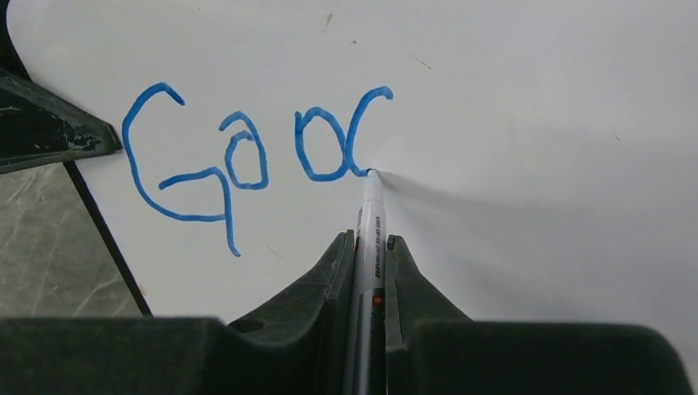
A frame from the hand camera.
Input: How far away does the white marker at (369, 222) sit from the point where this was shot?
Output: 5.8 inches
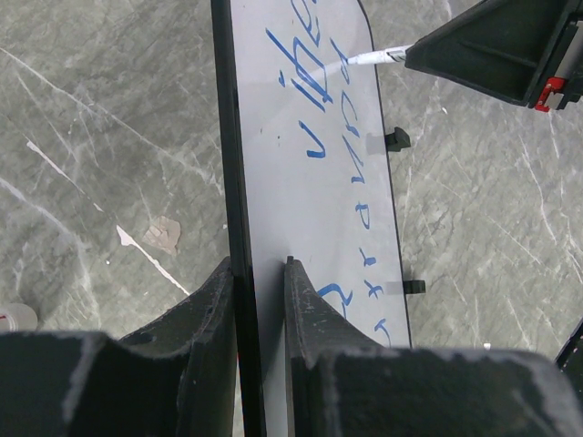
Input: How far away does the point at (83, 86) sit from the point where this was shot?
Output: 14.5 inches
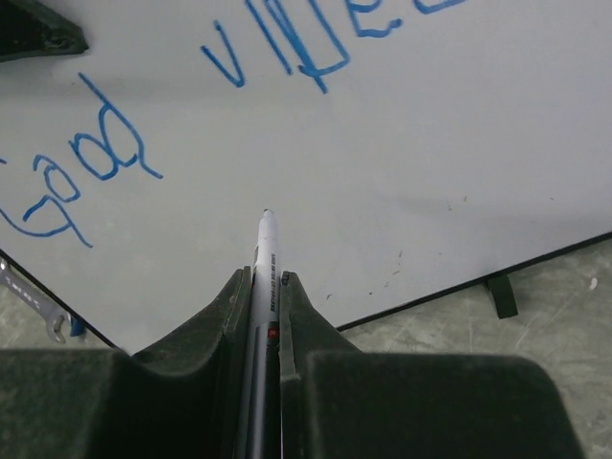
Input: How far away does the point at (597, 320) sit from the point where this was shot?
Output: 11.5 inches
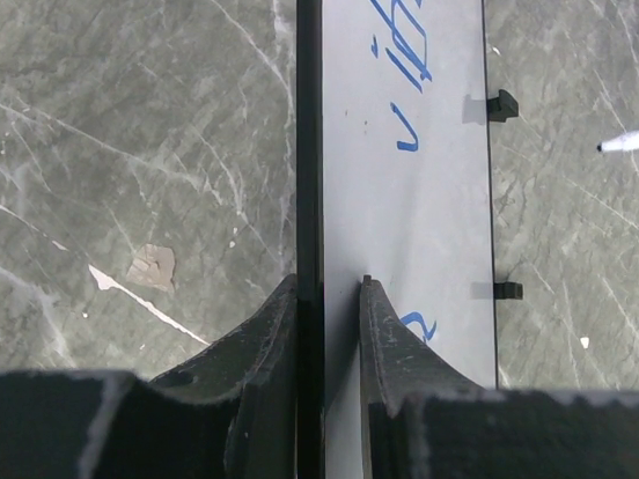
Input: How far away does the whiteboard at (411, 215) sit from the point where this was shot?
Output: 8.0 inches
